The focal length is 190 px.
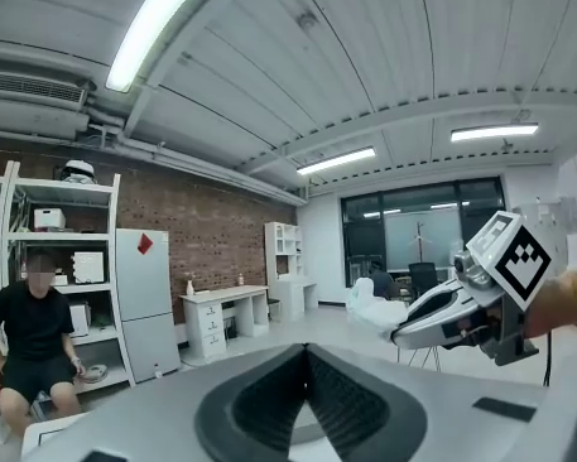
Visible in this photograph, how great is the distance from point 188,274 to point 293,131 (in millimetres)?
2503

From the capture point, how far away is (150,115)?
1.867 meters

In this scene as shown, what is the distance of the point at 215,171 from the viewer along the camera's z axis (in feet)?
8.892

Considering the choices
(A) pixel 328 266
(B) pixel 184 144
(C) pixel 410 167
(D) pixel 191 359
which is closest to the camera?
(D) pixel 191 359

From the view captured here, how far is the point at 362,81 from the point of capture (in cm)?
163.5

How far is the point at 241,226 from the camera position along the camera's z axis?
3459 mm

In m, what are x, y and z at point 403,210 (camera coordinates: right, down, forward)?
(2.493, -0.503, 3.770)

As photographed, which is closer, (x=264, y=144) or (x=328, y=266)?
(x=264, y=144)

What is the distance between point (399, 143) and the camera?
8.817 ft

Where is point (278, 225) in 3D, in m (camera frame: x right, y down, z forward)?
(-0.205, -0.117, 3.858)

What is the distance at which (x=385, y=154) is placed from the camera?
307.7 centimetres

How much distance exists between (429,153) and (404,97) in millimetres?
1616

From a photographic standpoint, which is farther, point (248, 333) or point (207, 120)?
point (248, 333)

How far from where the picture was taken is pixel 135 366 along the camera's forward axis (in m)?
1.281

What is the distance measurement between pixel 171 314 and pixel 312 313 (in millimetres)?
2751

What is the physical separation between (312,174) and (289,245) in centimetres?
158.7

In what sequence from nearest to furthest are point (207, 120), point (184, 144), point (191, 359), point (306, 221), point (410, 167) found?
point (191, 359) < point (207, 120) < point (184, 144) < point (410, 167) < point (306, 221)

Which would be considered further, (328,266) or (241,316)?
(328,266)

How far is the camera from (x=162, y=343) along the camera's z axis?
61.37 inches

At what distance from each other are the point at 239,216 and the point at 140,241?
1.938 metres

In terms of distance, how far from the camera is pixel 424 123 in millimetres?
2112

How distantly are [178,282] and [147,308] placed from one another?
883mm

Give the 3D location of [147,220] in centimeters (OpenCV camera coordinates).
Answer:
(-184.0, -17.8, 220.3)
